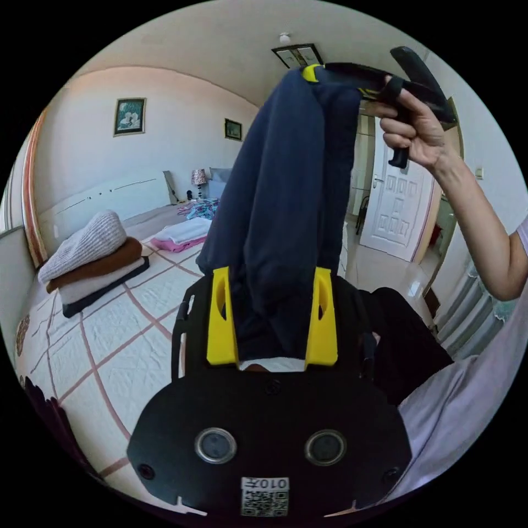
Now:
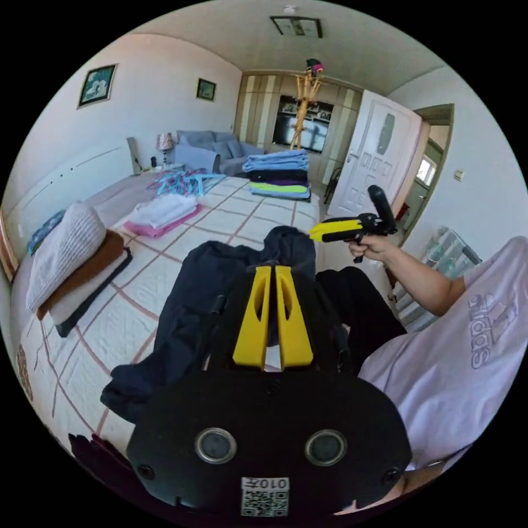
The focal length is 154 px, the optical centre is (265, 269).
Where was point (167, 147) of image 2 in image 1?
[201, 182]
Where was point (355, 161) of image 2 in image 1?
[381, 185]
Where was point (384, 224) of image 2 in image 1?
moved
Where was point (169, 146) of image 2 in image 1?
[202, 181]
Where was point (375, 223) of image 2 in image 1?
moved
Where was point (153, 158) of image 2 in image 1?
[189, 191]
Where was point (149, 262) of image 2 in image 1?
[162, 270]
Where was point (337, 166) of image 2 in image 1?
[365, 195]
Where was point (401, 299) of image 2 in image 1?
[443, 327]
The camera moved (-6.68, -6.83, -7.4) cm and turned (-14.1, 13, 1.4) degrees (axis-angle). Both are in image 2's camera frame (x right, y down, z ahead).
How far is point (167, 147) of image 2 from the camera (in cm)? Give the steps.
In image 1: (201, 182)
Lens distortion: too large to triangulate
Depth ≈ 167.8 cm
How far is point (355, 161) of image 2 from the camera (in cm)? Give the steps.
In image 1: (381, 185)
Lens distortion: too large to triangulate
Depth ≈ 183.1 cm
